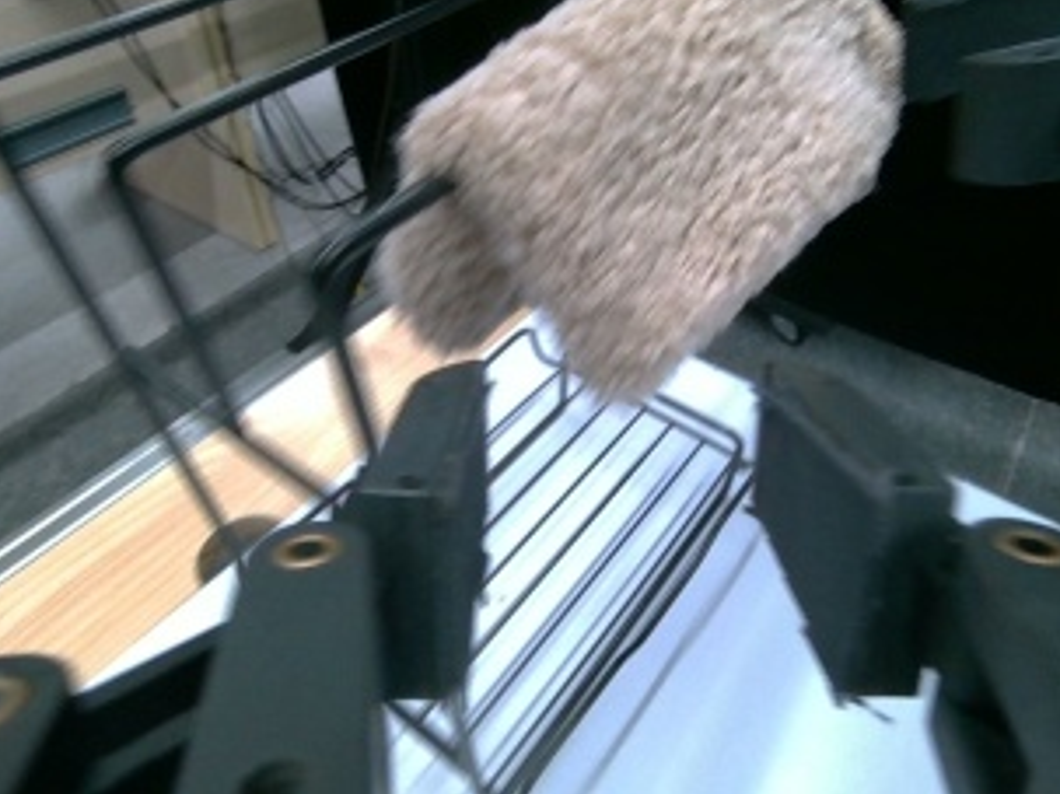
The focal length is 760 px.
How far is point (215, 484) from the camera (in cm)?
42.6
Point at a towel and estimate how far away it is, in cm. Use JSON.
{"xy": [645, 169], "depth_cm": 12.8}
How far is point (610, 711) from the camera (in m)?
0.32
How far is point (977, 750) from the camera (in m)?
0.06
